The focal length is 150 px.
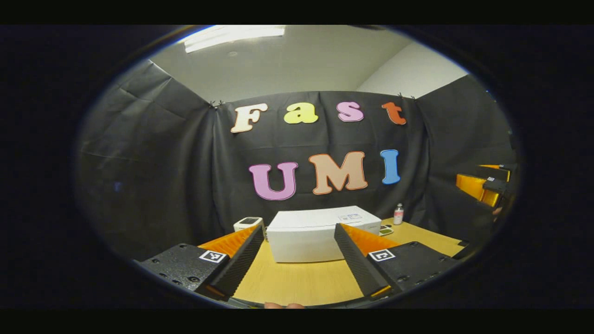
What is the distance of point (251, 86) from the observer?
1.81m

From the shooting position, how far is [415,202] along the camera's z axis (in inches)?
29.98

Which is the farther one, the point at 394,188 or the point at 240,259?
the point at 394,188

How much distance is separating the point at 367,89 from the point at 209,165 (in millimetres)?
2367

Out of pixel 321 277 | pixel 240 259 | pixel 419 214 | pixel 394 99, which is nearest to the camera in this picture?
pixel 240 259

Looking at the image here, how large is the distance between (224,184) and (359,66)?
2325mm

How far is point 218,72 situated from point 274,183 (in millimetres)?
1844

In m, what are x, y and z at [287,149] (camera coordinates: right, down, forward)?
(-0.062, -0.152, 0.945)

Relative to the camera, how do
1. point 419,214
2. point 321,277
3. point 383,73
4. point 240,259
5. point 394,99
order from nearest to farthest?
point 240,259 → point 321,277 → point 419,214 → point 394,99 → point 383,73

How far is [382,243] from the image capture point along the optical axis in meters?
0.10

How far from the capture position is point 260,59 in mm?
1308

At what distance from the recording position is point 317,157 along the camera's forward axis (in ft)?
3.07

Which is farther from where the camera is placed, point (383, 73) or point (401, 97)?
point (383, 73)

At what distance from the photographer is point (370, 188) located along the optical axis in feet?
2.82

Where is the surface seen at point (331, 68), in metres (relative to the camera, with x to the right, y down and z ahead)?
(0.483, -1.628, 1.601)

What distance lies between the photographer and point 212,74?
1.35 meters

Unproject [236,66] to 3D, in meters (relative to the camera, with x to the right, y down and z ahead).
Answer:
(-0.774, -1.507, 1.326)

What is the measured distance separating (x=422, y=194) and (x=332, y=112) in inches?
36.27

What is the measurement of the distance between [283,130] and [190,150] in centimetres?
64.7

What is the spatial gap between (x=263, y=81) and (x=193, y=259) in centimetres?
229.9

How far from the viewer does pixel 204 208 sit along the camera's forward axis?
2.820 feet

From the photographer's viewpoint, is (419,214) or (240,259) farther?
(419,214)

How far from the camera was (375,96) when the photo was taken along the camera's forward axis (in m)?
0.91
